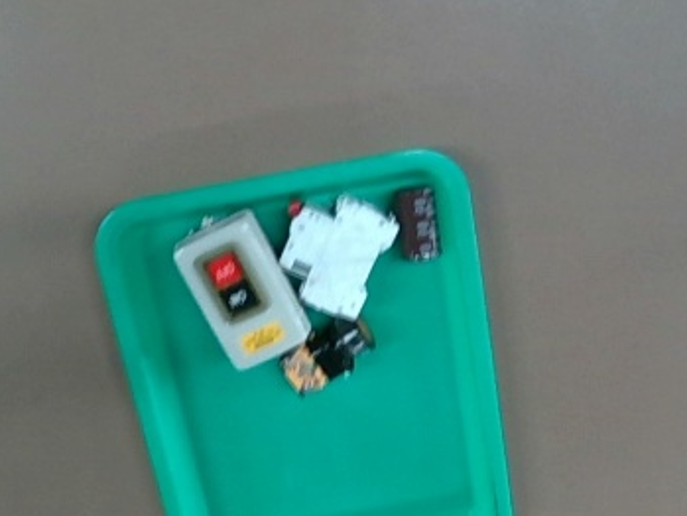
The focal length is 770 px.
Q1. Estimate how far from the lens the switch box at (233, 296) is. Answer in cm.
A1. 51.8 cm.

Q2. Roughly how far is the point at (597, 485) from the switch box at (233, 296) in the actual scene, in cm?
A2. 34.2 cm.

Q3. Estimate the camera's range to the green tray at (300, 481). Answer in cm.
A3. 60.8 cm.

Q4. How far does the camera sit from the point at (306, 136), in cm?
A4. 54.1 cm.

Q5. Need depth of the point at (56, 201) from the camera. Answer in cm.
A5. 54.5 cm.

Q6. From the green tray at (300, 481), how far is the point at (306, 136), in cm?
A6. 27.3 cm.

